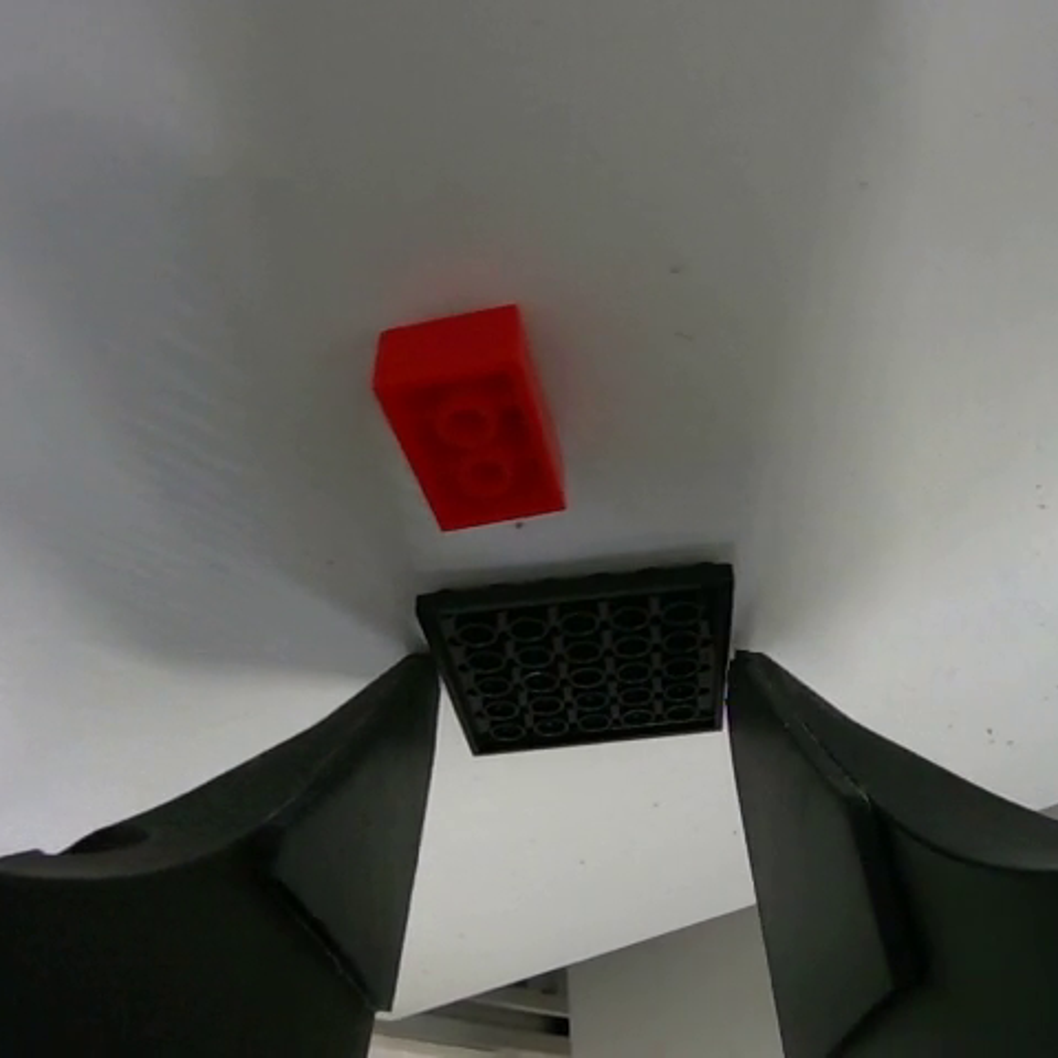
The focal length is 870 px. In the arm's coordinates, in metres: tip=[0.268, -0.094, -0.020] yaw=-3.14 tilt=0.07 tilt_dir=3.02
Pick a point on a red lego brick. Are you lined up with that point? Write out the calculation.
Red lego brick: at (466, 413)
Where the gripper would land: (577, 665)
Error right in the image: about -0.012 m
Error up in the image: about 0.065 m
Image right, in the arm's axes = (cos(yaw), sin(yaw)) = (cos(-3.14), sin(-3.14)) = (-1.000, -0.002)
Image up, in the arm's axes = (-sin(yaw), cos(yaw)) = (0.002, -1.000)
Move = error right * image right + error up * image up = -0.012 * (-1.000, -0.002) + 0.065 * (0.002, -1.000) = (0.012, -0.065) m
Target = tip + move = (0.268, -0.094) + (0.012, -0.065) = (0.280, -0.159) m
Length of the move = sqrt(0.012^2 + (-0.065)^2) = 0.066 m
Lined up (within 0.02 m)? 0.066 >= 0.02, so no
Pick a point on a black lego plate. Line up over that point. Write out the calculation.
Black lego plate: at (578, 655)
Where the gripper would land: (577, 665)
Error right in the image: about 0.000 m
Error up in the image: about 0.009 m
Image right, in the arm's axes = (cos(yaw), sin(yaw)) = (cos(-3.14), sin(-3.14)) = (-1.000, -0.002)
Image up, in the arm's axes = (-sin(yaw), cos(yaw)) = (0.002, -1.000)
Move = error right * image right + error up * image up = 0.000 * (-1.000, -0.002) + 0.009 * (0.002, -1.000) = (0.000, -0.009) m
Target = tip + move = (0.268, -0.094) + (0.000, -0.009) = (0.268, -0.103) m
Length of the move = sqrt(0.000^2 + (-0.009)^2) = 0.009 m
Lined up to begin with (within 0.02 m)? 0.009 < 0.02, so yes
